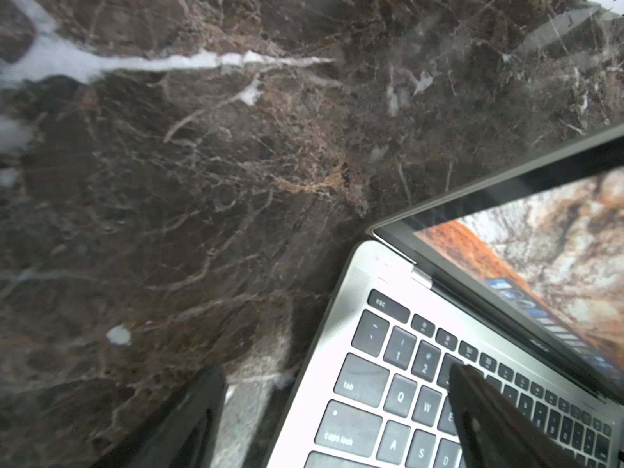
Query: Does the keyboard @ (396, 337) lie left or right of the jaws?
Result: right
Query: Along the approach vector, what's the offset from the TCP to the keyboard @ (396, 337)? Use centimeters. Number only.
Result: 2.8
